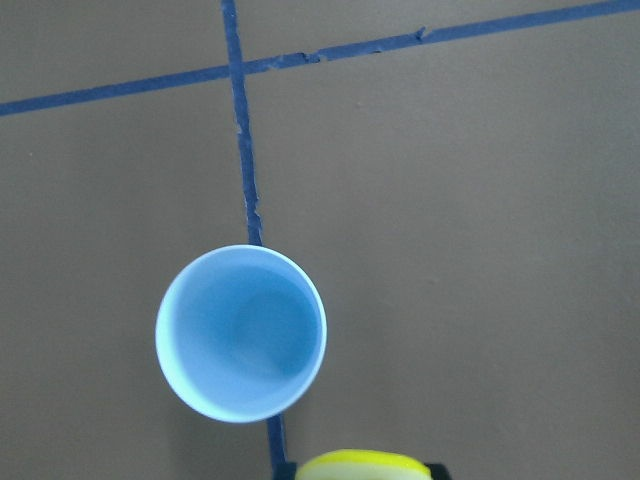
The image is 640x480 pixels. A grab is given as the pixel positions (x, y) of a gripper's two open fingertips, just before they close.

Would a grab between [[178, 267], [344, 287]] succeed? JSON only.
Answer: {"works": true}

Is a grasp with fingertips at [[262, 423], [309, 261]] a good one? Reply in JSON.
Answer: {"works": true}

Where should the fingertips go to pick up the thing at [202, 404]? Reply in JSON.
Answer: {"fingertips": [[216, 421], [243, 244]]}

